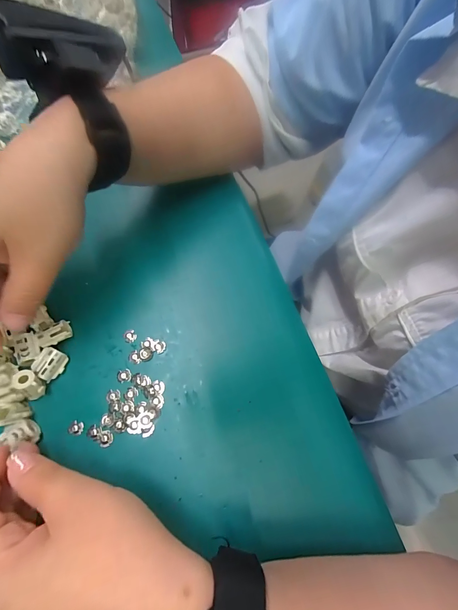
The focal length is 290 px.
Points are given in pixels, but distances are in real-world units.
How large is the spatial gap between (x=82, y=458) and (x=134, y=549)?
3.40 inches

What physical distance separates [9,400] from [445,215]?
30.3cm

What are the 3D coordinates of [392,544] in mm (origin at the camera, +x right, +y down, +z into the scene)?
(101, 147, 181)

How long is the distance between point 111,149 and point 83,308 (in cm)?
12.4

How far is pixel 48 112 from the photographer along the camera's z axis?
0.17 m

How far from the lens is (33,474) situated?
0.522 feet

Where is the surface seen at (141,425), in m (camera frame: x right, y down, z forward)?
(-0.061, 0.085, 0.207)

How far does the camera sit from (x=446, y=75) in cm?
14.5

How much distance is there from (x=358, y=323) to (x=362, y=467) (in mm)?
119

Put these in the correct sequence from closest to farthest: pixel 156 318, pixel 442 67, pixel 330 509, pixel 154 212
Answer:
pixel 442 67
pixel 330 509
pixel 156 318
pixel 154 212

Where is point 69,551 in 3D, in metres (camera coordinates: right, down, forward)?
(-0.069, 0.107, 0.128)

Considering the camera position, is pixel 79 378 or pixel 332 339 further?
pixel 332 339

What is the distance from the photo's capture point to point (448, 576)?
0.16 metres

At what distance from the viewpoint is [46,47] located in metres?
0.16

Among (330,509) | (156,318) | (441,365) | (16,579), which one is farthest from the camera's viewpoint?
(156,318)

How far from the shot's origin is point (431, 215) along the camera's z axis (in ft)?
0.58

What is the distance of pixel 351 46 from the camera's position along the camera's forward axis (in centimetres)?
20.4

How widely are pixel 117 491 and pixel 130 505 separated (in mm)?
11

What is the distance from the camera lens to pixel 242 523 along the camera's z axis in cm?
18.7

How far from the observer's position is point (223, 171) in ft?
0.91

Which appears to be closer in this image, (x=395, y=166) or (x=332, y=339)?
(x=395, y=166)

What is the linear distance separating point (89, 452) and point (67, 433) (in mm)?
22
